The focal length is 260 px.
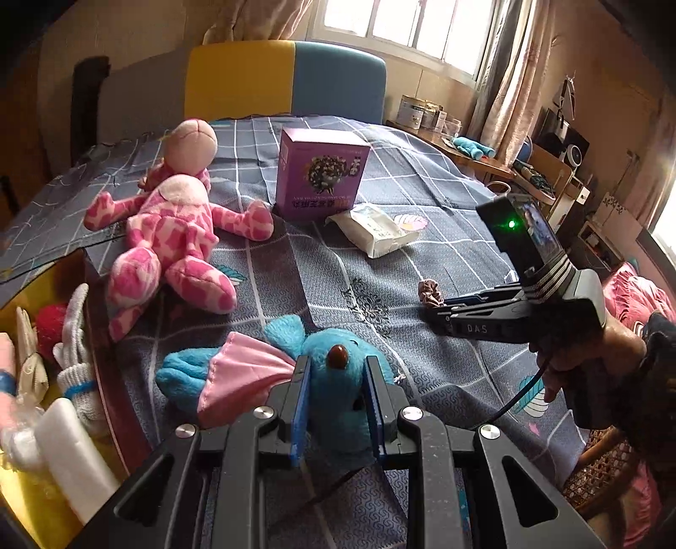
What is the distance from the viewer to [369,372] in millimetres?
106

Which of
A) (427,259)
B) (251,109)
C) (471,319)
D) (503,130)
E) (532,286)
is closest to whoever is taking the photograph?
(532,286)

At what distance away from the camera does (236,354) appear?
135mm

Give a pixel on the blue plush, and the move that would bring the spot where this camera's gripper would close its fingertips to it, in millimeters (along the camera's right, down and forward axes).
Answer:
[338, 380], offset (1, 3, -21)

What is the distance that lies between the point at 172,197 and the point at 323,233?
7.86 inches

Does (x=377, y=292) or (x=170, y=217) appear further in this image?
(x=377, y=292)

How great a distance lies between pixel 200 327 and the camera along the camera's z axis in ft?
0.676

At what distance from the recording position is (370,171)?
51.1 cm

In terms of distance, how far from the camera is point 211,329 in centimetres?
20.7

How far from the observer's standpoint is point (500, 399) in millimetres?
204

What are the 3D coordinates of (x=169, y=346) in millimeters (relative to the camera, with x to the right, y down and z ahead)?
(-144, 45, 188)

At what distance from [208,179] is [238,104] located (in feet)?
1.982

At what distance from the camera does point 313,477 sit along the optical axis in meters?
0.143

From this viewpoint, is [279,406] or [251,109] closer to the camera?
[279,406]

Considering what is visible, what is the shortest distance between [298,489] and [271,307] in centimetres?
15.9

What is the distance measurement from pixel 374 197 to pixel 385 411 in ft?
1.384

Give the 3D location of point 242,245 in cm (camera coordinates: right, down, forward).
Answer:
(-11.1, -5.8, 29.1)

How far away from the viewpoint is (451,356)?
0.235 metres
